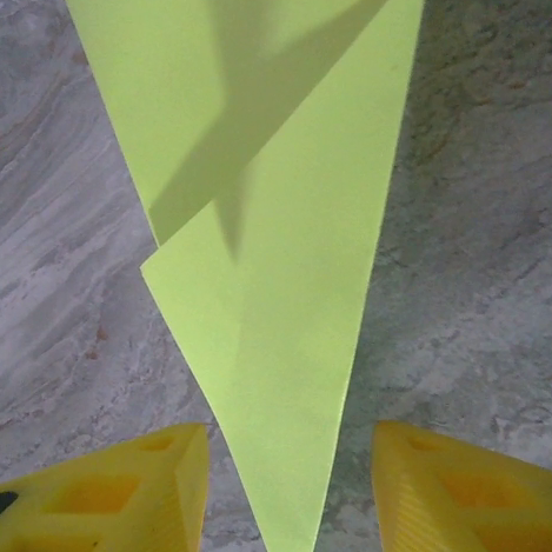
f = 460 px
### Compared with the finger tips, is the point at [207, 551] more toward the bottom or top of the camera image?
bottom

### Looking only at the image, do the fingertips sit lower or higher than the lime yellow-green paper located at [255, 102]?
lower

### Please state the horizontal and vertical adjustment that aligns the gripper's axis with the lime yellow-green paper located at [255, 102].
left by 0.8 centimetres and up by 6.1 centimetres

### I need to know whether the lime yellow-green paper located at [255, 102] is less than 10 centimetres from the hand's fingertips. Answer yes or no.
yes

